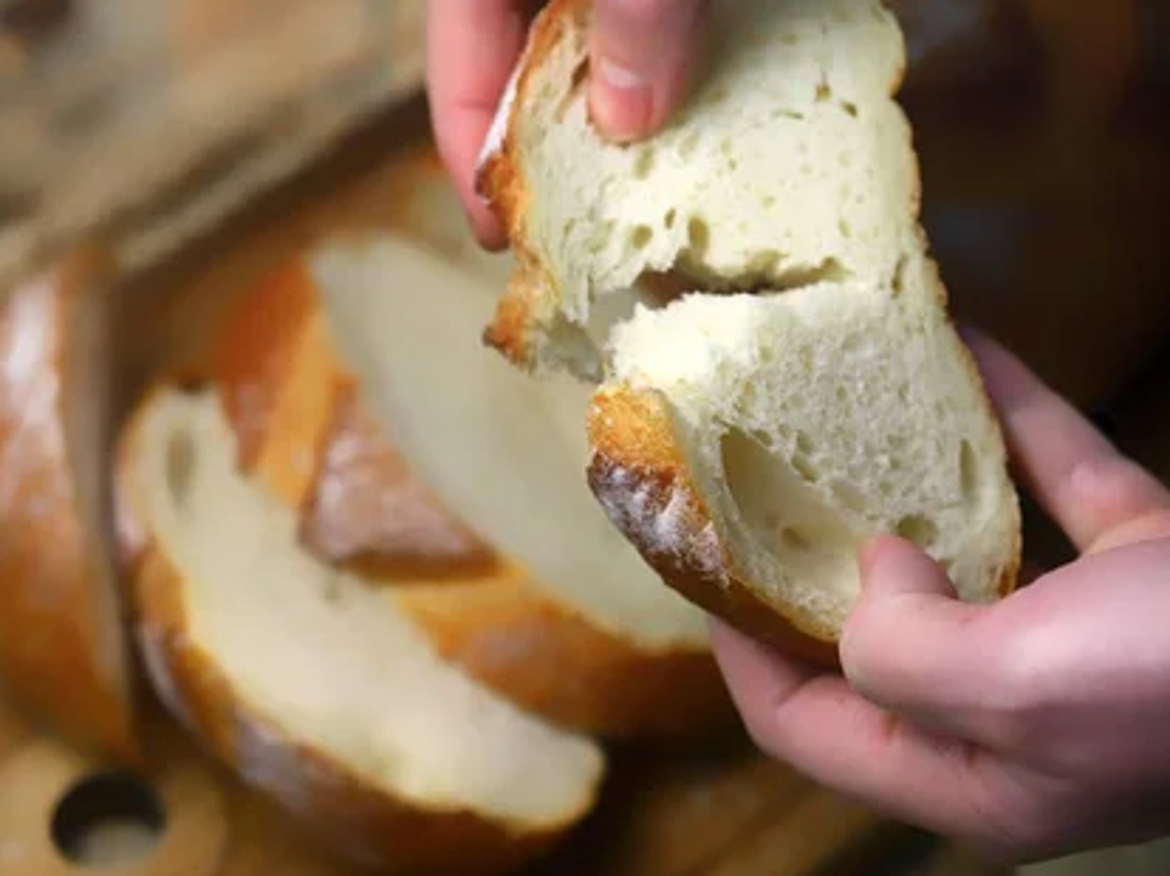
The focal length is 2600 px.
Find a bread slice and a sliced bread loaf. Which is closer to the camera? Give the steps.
Bread slice: pixel (755, 300), depth: about 40.8 cm
Sliced bread loaf: pixel (456, 487), depth: about 48.1 cm
Depths: 40.8 < 48.1
Closer: bread slice
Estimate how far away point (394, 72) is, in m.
0.57
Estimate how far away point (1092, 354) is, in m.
0.51
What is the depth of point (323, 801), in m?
0.46
